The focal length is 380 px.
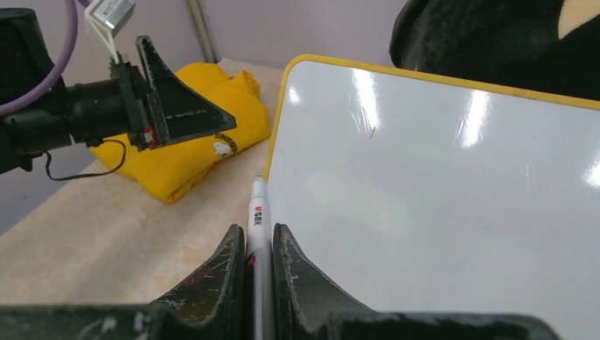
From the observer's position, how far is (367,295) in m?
0.361

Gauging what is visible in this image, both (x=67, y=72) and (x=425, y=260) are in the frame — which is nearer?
(x=425, y=260)

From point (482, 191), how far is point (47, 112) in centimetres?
37.4

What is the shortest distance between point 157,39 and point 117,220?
0.422 m

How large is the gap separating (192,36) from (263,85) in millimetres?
228

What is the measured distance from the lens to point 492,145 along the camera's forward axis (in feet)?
0.980

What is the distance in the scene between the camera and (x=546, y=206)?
286mm

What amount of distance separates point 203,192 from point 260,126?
154 mm

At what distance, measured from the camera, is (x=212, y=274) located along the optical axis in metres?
0.093

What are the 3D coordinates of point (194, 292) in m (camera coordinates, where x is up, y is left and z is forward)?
(-0.027, 0.024, 0.082)

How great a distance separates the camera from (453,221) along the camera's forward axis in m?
0.318

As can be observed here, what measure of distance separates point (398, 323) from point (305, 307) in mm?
42

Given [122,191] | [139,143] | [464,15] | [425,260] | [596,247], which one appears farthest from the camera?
[122,191]

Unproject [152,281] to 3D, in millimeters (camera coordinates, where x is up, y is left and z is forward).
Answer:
(-151, 200, 496)

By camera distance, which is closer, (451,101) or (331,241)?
(451,101)

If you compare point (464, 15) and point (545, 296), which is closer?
point (545, 296)

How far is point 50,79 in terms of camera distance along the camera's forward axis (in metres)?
0.308

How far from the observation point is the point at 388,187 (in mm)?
341

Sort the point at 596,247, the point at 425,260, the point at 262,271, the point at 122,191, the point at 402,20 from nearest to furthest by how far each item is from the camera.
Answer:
the point at 262,271 < the point at 596,247 < the point at 425,260 < the point at 402,20 < the point at 122,191

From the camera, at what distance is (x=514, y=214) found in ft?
0.972

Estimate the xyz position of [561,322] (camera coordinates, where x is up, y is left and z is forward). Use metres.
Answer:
(-0.113, -0.193, 0.290)

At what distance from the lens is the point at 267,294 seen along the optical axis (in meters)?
0.103

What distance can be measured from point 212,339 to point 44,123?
345 mm
